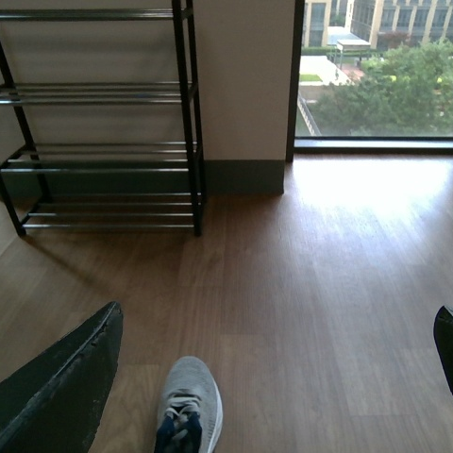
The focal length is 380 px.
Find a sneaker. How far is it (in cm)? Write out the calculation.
Pixel: (189, 411)
Edge pixels: (160, 403), (223, 409)
Size in the image = √((223 − 160)² + (409 − 403)²) = 63 px
Physical size ≈ 9.9 cm
Depth = focal length × physical size / size in the image = 380 × 9.9 / 63 = 59.7 cm
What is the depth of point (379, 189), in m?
1.293
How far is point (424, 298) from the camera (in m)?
0.825
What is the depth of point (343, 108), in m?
1.570
